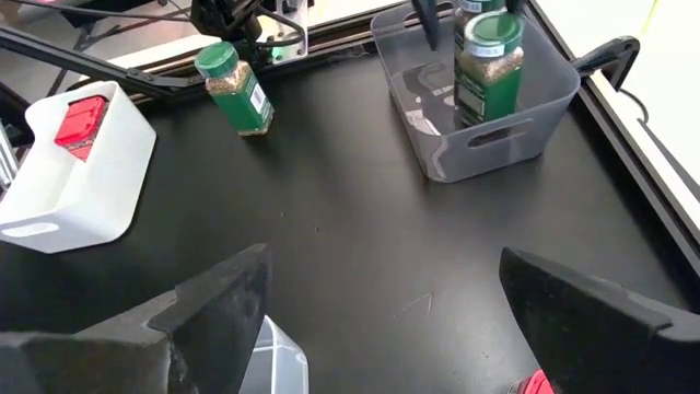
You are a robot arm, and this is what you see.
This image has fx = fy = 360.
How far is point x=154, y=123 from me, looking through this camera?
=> Looks like 20.2 inches.
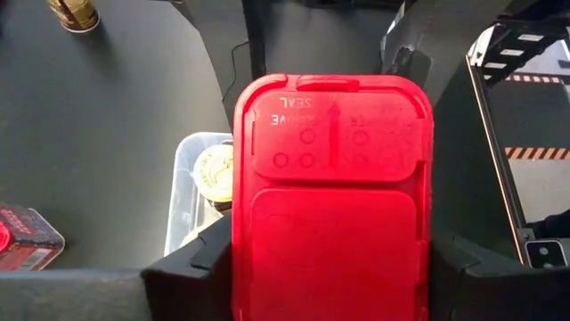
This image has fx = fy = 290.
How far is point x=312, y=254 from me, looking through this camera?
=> Looks like 2.5 inches.
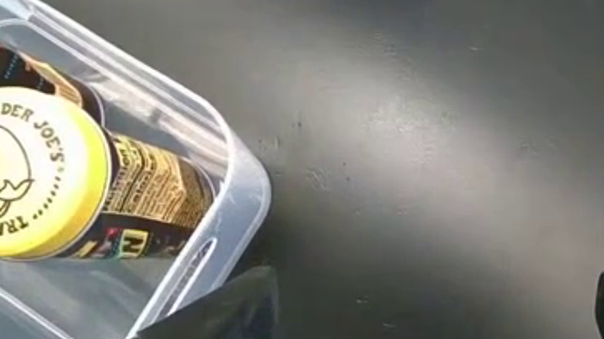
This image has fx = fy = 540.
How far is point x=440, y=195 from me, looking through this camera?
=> Looks like 9.8 inches.
